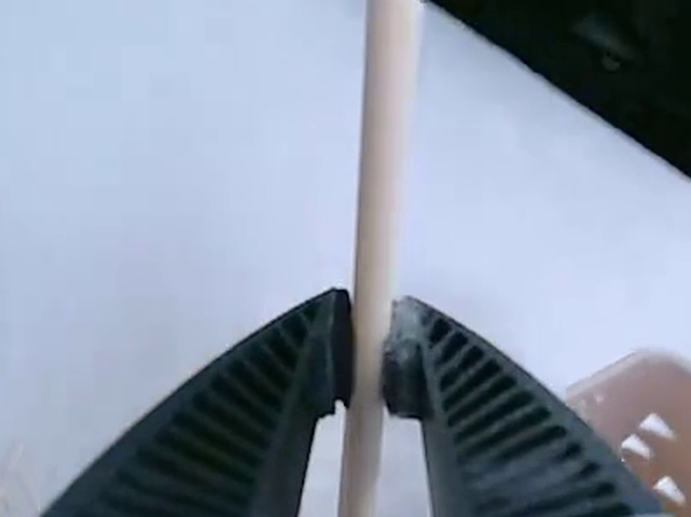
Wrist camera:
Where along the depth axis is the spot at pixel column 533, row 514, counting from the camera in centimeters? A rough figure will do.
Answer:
I'd say 9 centimeters.
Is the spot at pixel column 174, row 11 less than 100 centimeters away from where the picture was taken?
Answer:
Yes
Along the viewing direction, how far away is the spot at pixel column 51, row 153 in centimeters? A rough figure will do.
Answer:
The depth is 48 centimeters.
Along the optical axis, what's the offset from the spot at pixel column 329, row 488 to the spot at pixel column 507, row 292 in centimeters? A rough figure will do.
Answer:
8 centimeters behind.
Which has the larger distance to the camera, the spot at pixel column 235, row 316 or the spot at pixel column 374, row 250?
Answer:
The spot at pixel column 235, row 316, it's more distant.
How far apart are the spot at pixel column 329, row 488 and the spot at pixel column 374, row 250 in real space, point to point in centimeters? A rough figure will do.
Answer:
About 27 centimeters apart.
